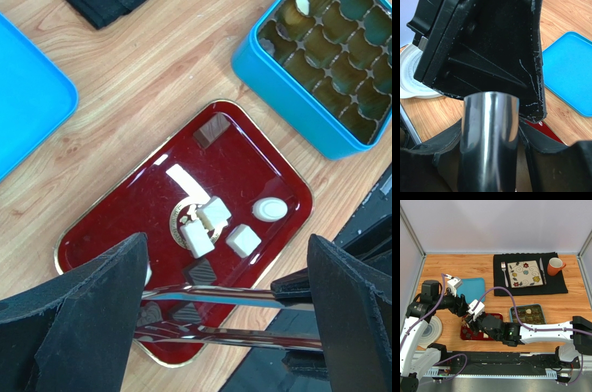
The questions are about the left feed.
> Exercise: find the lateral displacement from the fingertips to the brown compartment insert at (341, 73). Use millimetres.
right 127 mm
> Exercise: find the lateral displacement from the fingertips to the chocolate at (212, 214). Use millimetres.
left 17 mm
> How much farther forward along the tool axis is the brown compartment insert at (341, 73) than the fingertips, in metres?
approx. 0.289 m
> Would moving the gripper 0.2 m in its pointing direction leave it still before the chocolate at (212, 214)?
no
